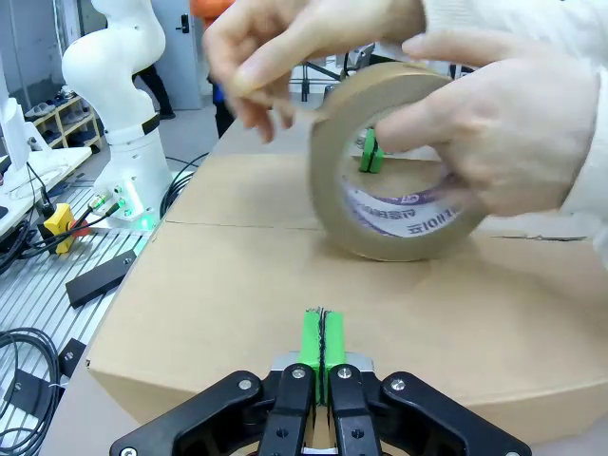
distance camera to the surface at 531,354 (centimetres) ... 15.3
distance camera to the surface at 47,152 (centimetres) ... 83.2
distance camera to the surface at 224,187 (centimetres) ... 28.6
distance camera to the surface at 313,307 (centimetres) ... 18.6
